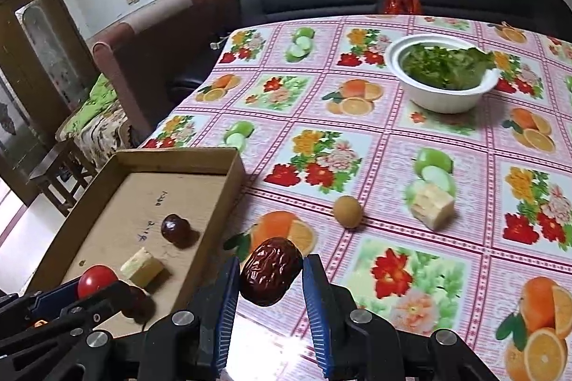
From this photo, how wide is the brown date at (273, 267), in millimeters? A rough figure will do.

21mm

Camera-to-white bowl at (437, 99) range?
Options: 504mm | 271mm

271mm

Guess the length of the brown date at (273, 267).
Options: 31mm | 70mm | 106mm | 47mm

31mm

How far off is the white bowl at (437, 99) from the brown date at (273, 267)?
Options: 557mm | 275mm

275mm

